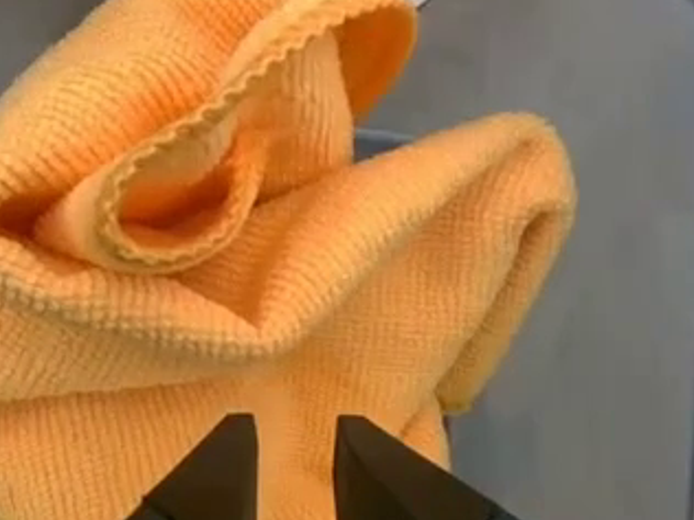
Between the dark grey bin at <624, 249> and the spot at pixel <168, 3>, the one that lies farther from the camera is the dark grey bin at <624, 249>.
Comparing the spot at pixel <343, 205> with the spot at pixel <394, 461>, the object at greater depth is the spot at pixel <343, 205>.
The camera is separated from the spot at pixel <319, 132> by 13 centimeters.
